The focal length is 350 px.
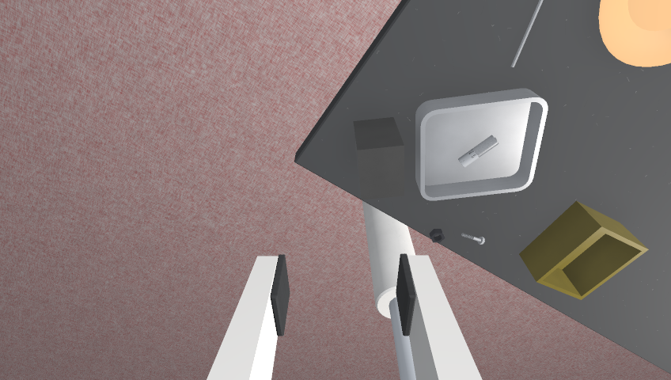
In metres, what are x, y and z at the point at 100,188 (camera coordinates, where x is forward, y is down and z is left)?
(1.484, -0.005, 0.981)

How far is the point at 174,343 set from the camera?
2102mm

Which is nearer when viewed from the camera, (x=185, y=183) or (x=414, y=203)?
(x=414, y=203)

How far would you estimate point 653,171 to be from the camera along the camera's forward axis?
1.599ft

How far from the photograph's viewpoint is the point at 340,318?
1.987m

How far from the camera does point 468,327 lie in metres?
2.045

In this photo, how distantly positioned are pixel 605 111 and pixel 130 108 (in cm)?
139.2

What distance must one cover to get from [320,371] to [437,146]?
221.5cm

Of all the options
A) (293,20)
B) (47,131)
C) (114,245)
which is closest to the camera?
(293,20)

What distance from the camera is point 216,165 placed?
4.689ft

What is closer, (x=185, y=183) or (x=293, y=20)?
(x=293, y=20)

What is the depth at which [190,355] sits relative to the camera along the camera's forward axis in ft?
7.110

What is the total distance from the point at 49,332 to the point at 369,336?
1833 millimetres

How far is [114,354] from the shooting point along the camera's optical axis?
2.153 meters

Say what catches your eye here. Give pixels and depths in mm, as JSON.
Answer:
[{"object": "bolt", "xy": [479, 240], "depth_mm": 544}, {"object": "bin", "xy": [588, 259], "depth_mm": 555}, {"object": "nut", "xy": [437, 237], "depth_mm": 545}, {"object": "tray", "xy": [471, 131], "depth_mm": 448}, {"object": "battery", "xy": [478, 150], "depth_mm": 448}]

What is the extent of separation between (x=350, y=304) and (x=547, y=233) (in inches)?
59.38

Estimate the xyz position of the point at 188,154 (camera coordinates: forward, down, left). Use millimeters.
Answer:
(1400, -139, 579)

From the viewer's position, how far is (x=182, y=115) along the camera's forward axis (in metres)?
1.310
